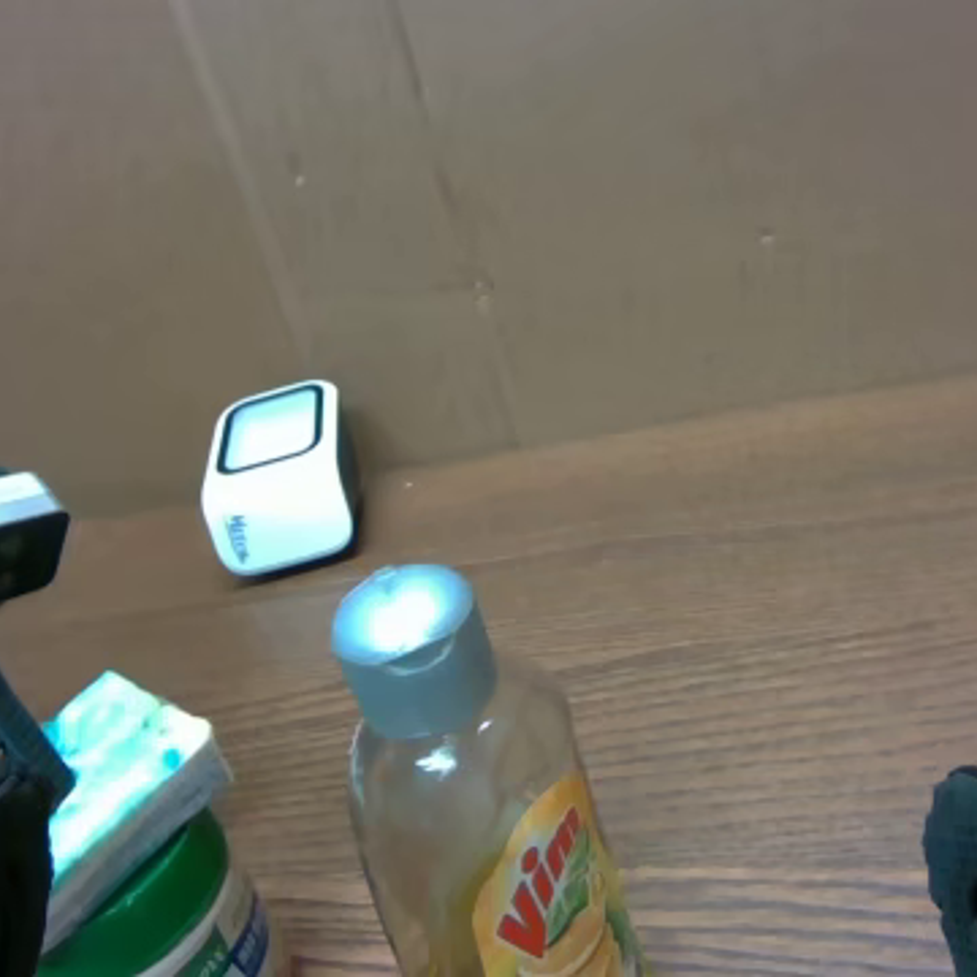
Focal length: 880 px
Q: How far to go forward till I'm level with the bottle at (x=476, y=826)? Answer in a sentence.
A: Measured along the approach axis, the fingertips are short of the bottle at (x=476, y=826) by 2.6 inches.
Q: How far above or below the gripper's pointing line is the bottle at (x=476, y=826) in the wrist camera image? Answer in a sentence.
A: The gripper's vertical error to the bottle at (x=476, y=826), expressed in its own frame, is 2.8 inches down.
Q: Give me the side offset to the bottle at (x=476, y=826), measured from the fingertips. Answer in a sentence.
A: Measured left/right from the fingertips, the bottle at (x=476, y=826) sits 0.3 inches to the left.
